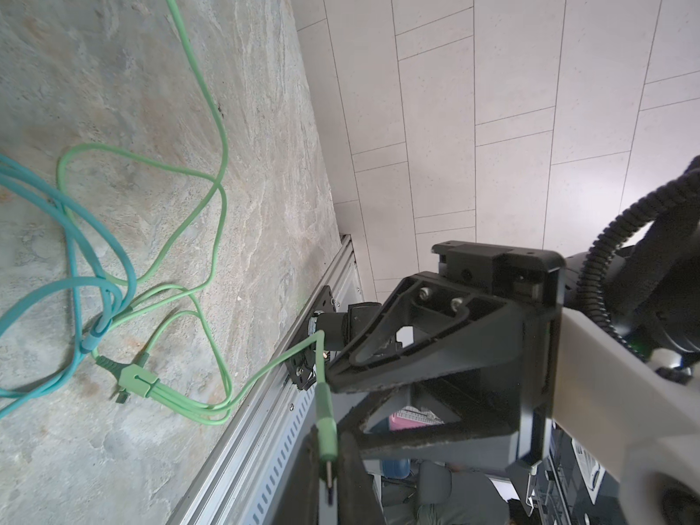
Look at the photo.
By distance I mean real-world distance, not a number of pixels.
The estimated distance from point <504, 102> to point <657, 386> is 62.0 centimetres.
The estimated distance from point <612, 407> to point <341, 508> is 10.9 centimetres.
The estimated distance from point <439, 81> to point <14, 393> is 69.2 centimetres.
